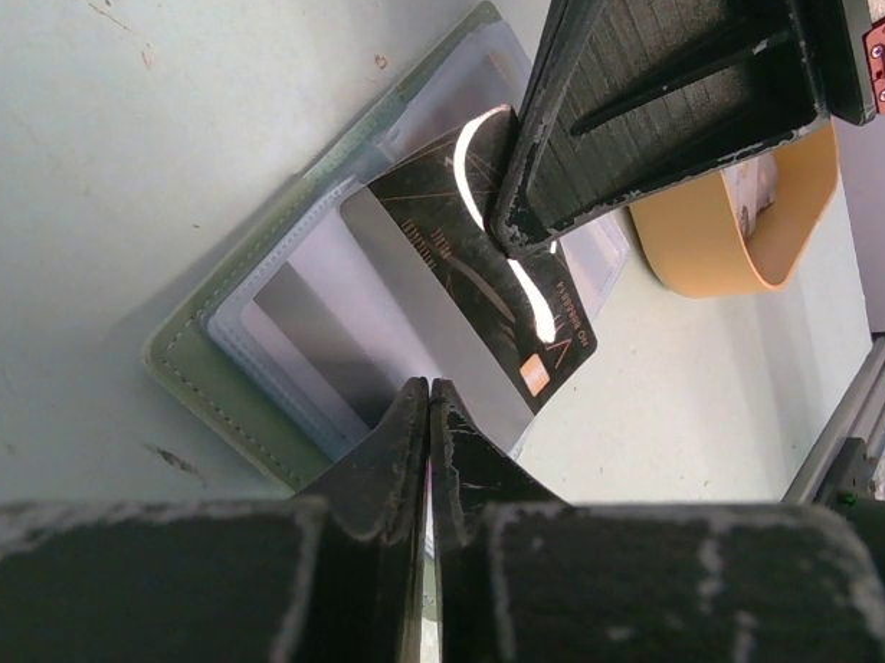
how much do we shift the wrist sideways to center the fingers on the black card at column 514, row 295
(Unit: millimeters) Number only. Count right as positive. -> +24
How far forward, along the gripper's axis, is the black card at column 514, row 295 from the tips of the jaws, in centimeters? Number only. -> 3.6
